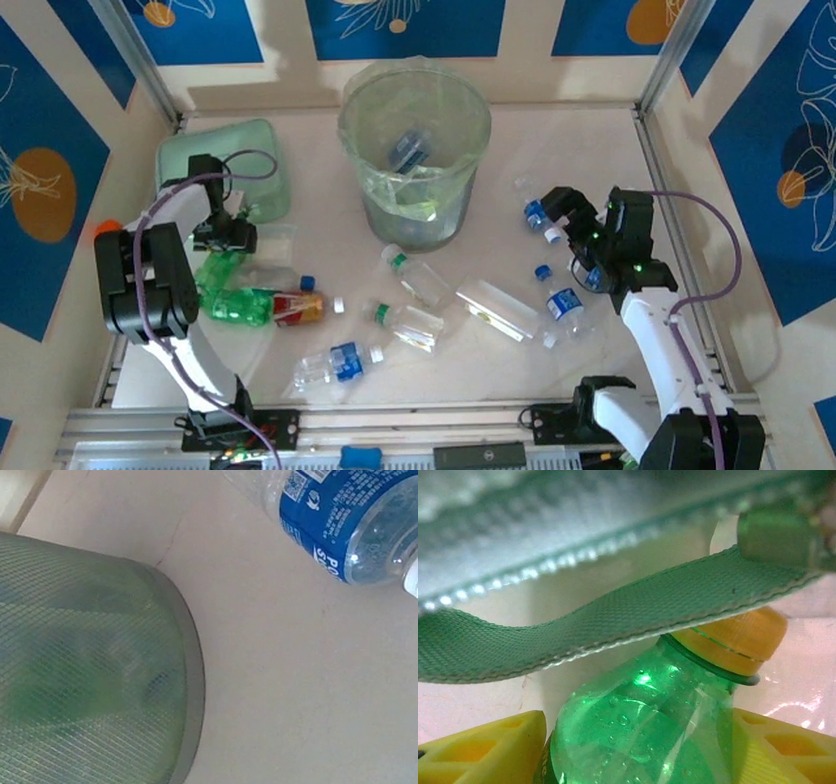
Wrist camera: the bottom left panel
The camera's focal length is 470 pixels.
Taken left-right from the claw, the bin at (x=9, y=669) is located 11 cm to the left.
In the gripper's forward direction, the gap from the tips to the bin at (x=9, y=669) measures 12 cm.
